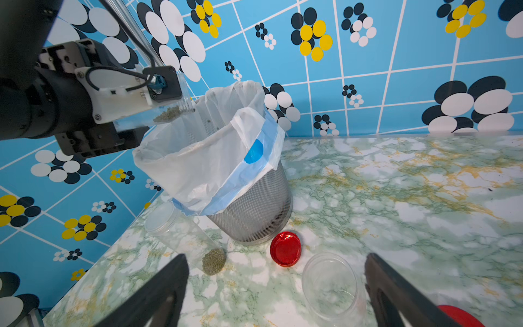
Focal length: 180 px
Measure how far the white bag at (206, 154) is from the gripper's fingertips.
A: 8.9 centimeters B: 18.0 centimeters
B

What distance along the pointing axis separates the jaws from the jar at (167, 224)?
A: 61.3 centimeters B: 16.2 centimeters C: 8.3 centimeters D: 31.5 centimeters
B

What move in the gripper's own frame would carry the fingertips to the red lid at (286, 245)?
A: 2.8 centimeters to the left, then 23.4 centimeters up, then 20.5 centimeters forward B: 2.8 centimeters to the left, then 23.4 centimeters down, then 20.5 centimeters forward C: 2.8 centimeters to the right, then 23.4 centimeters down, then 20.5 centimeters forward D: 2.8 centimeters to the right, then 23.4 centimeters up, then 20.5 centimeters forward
C

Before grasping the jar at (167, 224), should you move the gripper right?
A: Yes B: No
B

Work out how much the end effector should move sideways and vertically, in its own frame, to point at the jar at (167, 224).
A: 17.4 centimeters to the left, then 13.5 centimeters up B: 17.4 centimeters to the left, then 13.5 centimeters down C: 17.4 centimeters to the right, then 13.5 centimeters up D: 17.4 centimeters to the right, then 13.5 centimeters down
B

